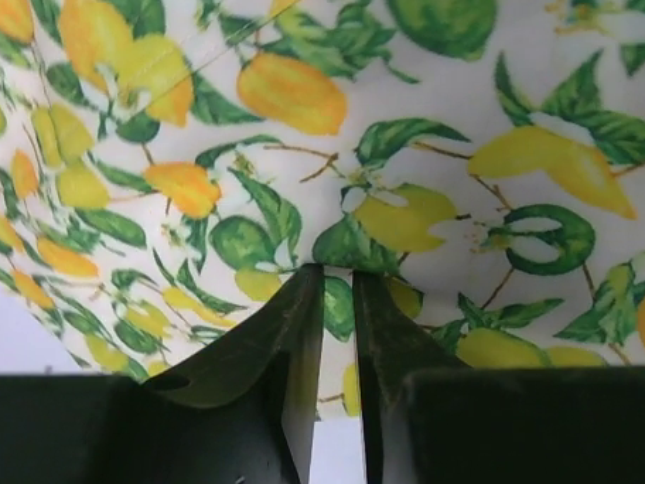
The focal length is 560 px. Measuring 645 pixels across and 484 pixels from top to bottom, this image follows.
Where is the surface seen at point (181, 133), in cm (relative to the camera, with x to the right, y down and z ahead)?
(-3.6, -2.8, 14.4)

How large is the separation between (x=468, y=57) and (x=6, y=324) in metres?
0.28

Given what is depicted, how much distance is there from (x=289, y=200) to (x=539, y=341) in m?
0.07

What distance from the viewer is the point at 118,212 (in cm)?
17.5

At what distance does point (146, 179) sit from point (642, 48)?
12.8 centimetres

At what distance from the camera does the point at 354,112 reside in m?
0.12

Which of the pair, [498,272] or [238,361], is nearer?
[238,361]

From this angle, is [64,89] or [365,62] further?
[64,89]

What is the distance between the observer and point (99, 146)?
162mm

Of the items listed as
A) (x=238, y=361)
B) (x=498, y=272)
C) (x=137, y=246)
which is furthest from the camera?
(x=137, y=246)

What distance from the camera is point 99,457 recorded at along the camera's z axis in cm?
3.4

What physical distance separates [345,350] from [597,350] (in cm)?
7.2

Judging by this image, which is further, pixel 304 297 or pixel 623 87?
pixel 304 297

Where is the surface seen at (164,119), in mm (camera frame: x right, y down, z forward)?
(-40, -32, 144)

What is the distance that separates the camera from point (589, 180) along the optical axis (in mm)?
106

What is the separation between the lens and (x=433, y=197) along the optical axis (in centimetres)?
12.3

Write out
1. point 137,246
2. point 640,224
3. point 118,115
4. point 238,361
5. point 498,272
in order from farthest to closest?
point 137,246, point 118,115, point 498,272, point 640,224, point 238,361

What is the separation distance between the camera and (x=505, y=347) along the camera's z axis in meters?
0.14

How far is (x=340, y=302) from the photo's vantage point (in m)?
0.16

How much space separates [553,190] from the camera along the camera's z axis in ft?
0.36

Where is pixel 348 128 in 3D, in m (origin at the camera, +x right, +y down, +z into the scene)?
(0.006, -0.025, 0.122)

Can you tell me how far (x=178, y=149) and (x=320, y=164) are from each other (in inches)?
1.62

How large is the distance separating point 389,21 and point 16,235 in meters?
0.17
